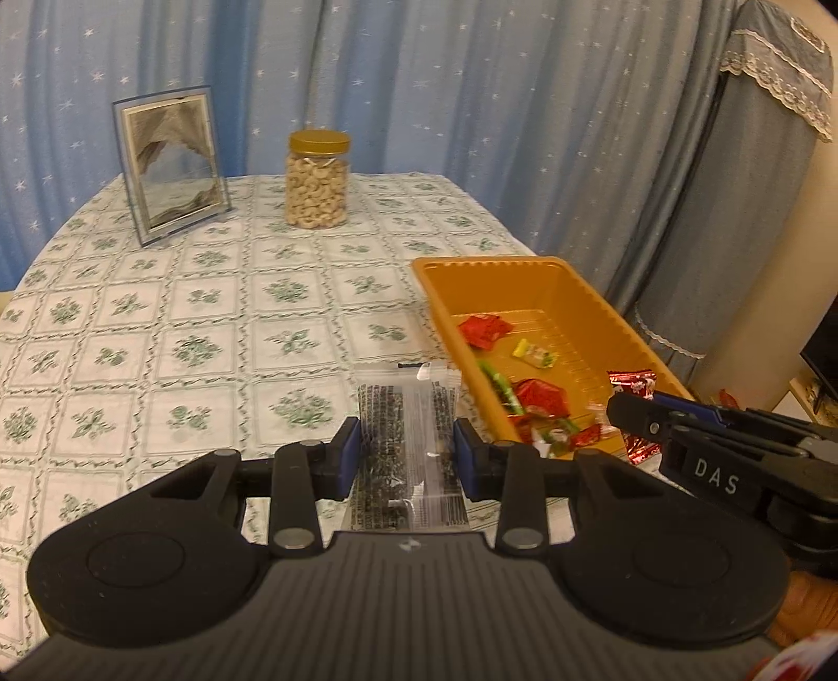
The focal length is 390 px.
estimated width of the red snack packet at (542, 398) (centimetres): 3
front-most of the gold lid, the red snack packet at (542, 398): red snack packet
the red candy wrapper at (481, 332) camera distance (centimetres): 41
